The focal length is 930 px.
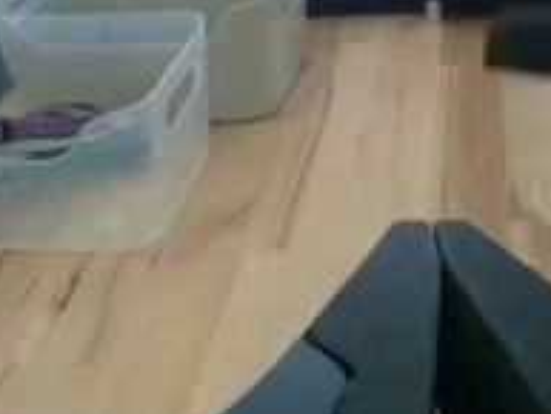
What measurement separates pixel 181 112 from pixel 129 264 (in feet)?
0.28

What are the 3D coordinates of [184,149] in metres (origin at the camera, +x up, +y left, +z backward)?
(0.032, 0.048, -0.509)

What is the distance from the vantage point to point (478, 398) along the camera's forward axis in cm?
8.2

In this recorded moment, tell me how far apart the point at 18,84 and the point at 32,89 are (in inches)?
0.54

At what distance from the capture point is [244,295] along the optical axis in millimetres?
442

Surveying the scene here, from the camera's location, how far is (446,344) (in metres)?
0.09

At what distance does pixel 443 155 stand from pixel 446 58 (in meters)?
0.14

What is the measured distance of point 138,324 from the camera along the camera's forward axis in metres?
0.43

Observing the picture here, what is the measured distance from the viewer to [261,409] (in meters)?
0.07

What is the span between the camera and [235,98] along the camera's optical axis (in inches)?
22.89

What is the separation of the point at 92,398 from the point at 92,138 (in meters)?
0.12

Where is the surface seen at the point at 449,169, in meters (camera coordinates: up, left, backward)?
(0.021, -0.098, -0.510)

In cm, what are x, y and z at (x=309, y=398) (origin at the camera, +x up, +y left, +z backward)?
(-1.3, -0.3, -6.6)

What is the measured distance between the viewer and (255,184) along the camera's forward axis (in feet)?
1.72

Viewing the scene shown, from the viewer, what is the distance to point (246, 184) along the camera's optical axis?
52.7 cm

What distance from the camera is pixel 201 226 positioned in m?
0.49

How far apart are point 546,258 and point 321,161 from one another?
155 mm
